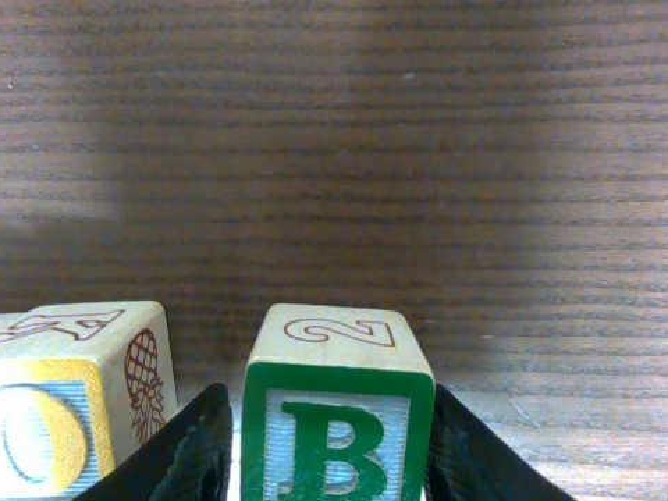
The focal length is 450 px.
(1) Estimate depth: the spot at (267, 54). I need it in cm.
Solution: 9.0
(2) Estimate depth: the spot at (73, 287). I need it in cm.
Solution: 9.8
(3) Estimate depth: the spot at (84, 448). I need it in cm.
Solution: 7.2
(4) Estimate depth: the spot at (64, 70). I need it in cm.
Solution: 8.9
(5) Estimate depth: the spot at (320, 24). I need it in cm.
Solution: 8.9
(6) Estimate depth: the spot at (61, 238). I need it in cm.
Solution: 9.6
